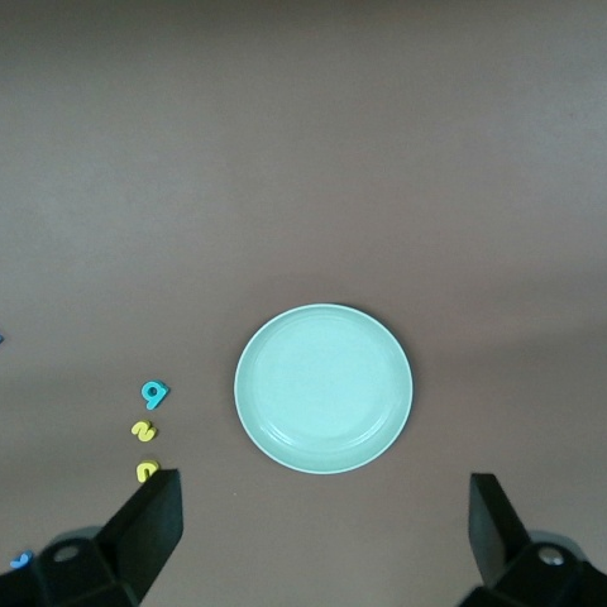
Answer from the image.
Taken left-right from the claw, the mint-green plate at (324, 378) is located 2.9 cm left.
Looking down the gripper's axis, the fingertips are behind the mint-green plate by 39.6 cm.
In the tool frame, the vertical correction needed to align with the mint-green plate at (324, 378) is 7.0 cm down.
